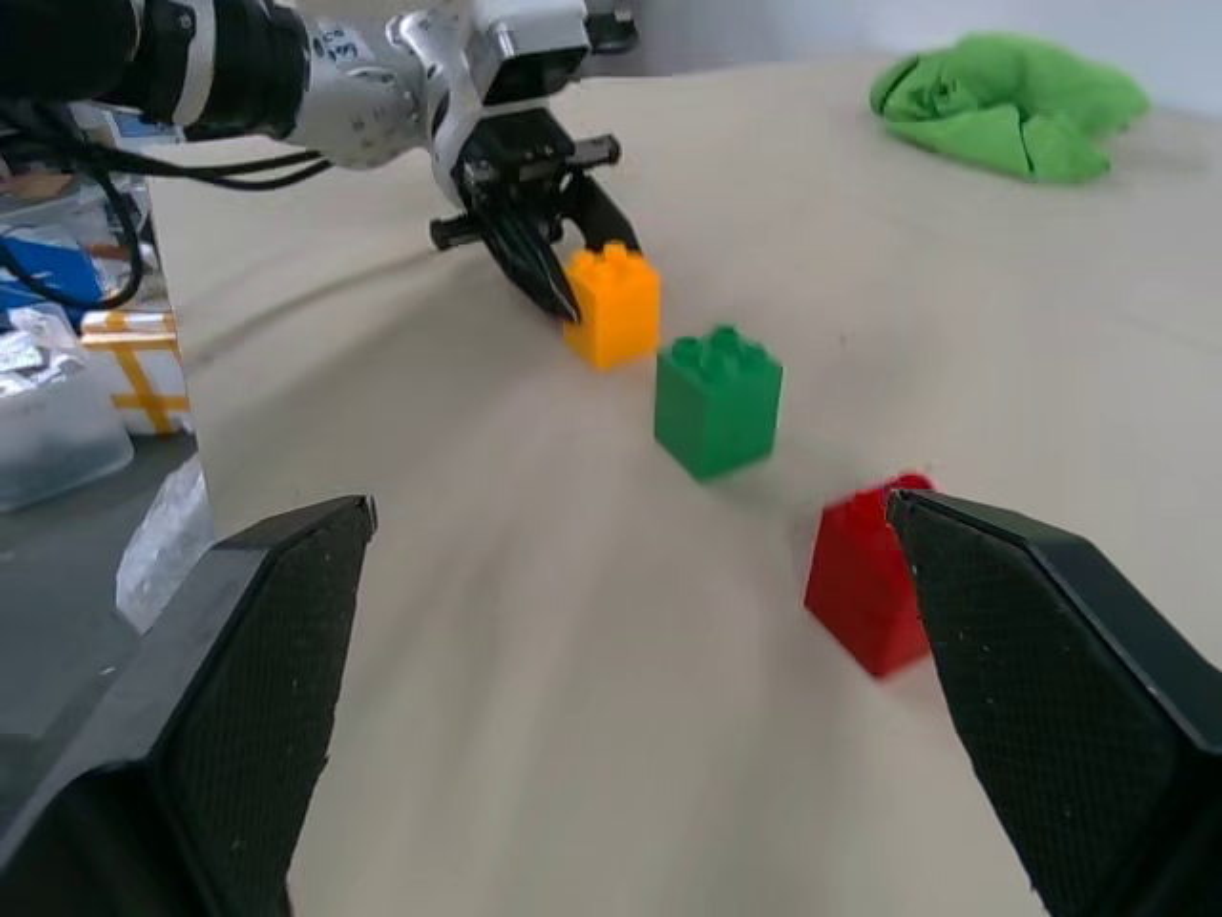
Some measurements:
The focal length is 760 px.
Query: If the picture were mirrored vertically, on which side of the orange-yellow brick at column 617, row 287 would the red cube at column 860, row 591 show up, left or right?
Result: Right.
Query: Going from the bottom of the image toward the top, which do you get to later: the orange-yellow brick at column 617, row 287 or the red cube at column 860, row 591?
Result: The orange-yellow brick.
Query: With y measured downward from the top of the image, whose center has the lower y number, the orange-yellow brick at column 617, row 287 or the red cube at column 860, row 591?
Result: The orange-yellow brick.
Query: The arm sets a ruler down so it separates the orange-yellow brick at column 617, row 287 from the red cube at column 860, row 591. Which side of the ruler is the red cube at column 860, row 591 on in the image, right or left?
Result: Right.
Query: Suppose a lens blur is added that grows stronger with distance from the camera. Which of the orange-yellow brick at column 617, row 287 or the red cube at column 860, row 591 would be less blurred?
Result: The red cube.
